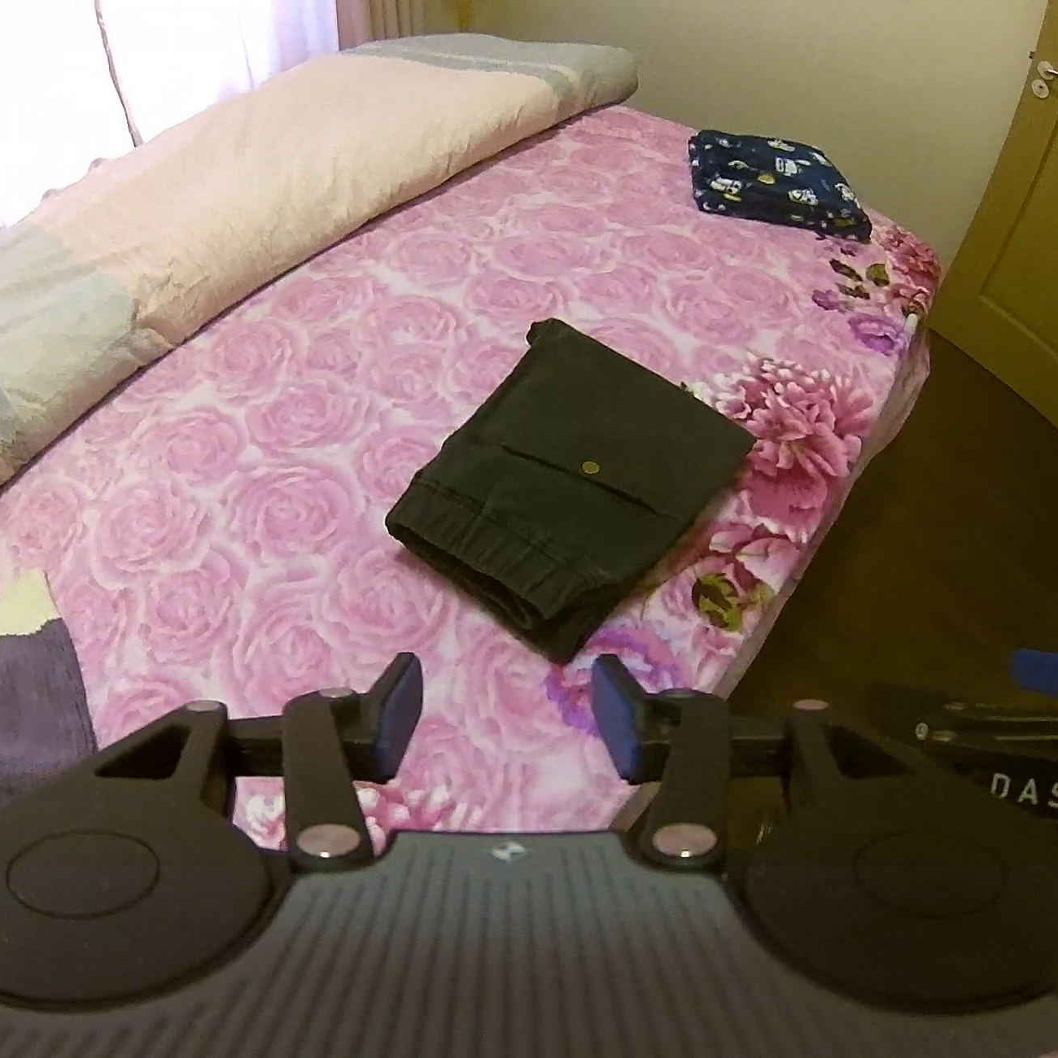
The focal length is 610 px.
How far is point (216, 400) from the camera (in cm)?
65.4
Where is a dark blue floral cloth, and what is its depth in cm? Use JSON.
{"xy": [779, 181], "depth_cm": 83.7}
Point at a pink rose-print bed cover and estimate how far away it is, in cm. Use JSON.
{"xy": [214, 548], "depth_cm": 54.0}
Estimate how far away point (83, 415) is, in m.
0.65
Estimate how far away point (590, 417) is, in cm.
53.3
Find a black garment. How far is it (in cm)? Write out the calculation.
Location: (580, 472)
Endpoints: (477, 412), (662, 557)
Size in pixels = √((662 − 477)² + (557 − 412)²) = 235 px
True size ≈ 20.3 cm
Distance = focal length × true size ÷ size in pixels = 610 × 20.3 ÷ 235 = 52.7 cm
